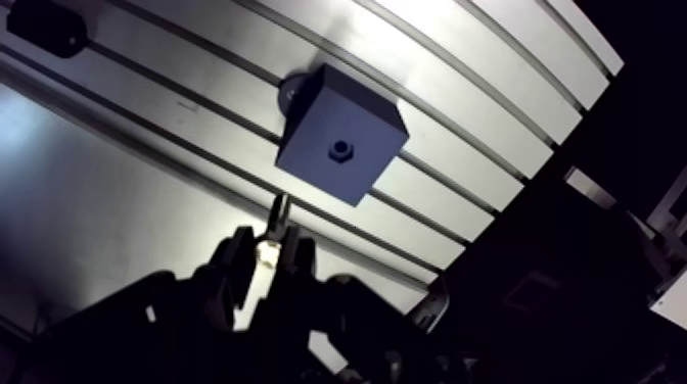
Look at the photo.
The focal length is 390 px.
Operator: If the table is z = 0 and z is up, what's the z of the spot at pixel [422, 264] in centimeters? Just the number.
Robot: 0.0
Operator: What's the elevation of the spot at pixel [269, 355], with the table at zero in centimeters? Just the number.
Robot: 28.0
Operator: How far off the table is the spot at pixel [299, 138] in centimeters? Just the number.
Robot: 7.0
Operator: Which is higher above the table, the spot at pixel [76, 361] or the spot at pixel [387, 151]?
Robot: spot at pixel [76, 361]
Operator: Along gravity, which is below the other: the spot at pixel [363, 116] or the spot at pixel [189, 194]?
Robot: spot at pixel [189, 194]
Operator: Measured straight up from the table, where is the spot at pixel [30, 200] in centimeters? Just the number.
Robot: 1.5
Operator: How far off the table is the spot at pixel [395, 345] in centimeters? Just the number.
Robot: 27.1
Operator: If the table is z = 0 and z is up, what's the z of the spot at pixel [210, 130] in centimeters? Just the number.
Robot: 0.0
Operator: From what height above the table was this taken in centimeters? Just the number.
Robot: 33.2
